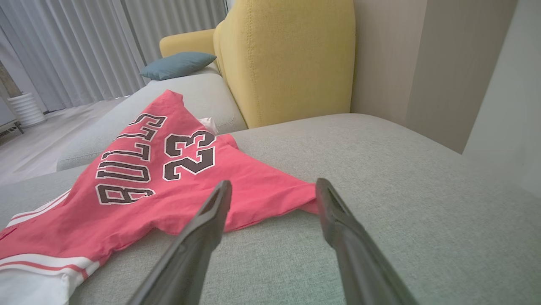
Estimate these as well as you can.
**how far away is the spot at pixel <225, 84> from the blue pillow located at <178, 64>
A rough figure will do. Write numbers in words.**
five hundred seventy-five millimetres

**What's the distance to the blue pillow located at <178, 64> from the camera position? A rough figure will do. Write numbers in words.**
one thousand five hundred seven millimetres

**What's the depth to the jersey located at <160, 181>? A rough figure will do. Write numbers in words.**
two hundred eighty millimetres

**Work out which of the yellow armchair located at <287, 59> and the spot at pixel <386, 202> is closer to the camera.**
the spot at pixel <386, 202>

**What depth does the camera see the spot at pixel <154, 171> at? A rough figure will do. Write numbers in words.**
two hundred eighty-eight millimetres

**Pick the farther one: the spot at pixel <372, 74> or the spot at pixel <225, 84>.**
the spot at pixel <225, 84>

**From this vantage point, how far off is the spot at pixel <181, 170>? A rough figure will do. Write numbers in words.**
two hundred ninety-four millimetres

